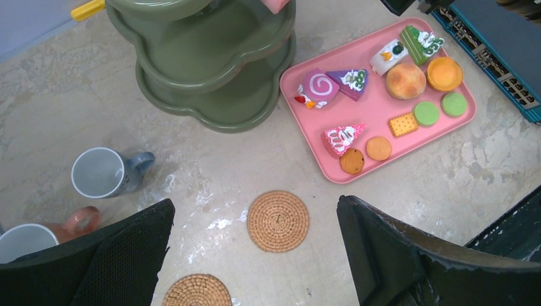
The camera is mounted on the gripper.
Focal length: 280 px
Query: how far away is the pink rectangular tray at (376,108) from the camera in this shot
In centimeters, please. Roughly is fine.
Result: 48 centimeters
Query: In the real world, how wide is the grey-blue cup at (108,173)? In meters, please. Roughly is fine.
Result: 0.06 meters
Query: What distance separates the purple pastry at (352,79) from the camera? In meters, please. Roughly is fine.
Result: 0.45 meters
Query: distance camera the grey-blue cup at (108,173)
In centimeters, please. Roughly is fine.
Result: 42 centimeters
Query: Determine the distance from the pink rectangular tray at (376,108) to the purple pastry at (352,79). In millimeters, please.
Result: 74 millimeters
